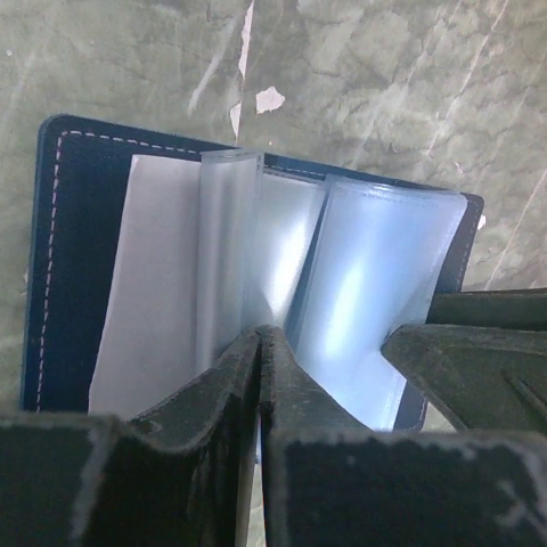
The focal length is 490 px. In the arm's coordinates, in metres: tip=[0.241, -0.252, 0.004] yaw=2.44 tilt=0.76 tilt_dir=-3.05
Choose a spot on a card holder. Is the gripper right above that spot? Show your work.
Card holder: pixel (87, 147)
Where the gripper would land: (252, 329)
Offset right in the image ≈ -0.043 m
Offset up in the image ≈ 0.058 m
Image right, in the arm's axes = (cos(yaw), sin(yaw)) = (cos(2.44), sin(2.44)) = (-0.764, 0.645)
Image up, in the arm's axes = (-sin(yaw), cos(yaw)) = (-0.645, -0.764)
Move = offset right × image right + offset up × image up = -0.043 × (-0.764, 0.645) + 0.058 × (-0.645, -0.764) = (-0.005, -0.072) m
New position = tip + move = (0.241, -0.252) + (-0.005, -0.072) = (0.236, -0.324) m
Length of the move = √((-0.005)² + (-0.072)²) = 0.072 m
Lined up (within 0.02 m)? 0.072 ≥ 0.02, so no
